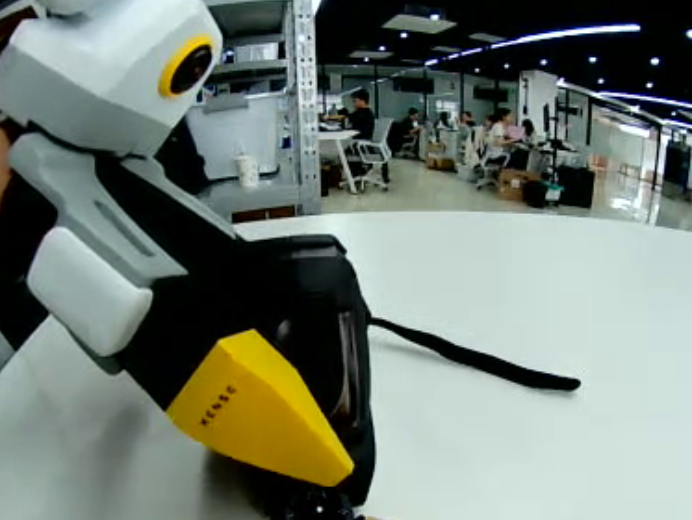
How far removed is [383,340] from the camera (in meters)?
0.234

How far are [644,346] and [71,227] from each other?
327 millimetres

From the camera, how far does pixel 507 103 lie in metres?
5.562

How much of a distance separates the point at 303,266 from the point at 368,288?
0.187 m

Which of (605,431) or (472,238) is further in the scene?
(472,238)

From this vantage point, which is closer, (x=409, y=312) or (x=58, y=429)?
(x=58, y=429)

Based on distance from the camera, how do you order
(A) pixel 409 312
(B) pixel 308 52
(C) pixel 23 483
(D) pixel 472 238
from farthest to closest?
(B) pixel 308 52 → (D) pixel 472 238 → (A) pixel 409 312 → (C) pixel 23 483

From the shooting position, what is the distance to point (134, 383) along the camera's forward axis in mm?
193

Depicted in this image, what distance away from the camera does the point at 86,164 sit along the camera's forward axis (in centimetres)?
11.0

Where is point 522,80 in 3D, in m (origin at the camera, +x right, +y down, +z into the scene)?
(2.754, -2.958, 5.333)

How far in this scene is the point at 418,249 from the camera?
391 millimetres

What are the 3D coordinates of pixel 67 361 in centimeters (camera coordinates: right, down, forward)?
(-19.1, 6.0, 21.3)

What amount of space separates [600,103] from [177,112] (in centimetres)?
681.6

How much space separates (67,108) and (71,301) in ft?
0.195

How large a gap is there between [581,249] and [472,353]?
0.312 metres

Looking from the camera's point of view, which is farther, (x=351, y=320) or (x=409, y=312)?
(x=409, y=312)

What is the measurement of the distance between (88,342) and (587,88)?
6.916 meters

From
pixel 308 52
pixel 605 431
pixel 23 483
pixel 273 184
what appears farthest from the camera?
pixel 273 184

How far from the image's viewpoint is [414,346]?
0.746 ft

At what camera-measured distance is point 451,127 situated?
536.6 centimetres

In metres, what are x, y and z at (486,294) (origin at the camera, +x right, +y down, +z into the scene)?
(0.111, 0.024, 0.295)

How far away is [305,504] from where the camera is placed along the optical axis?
10.6 cm

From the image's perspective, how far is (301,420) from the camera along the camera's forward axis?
93 millimetres
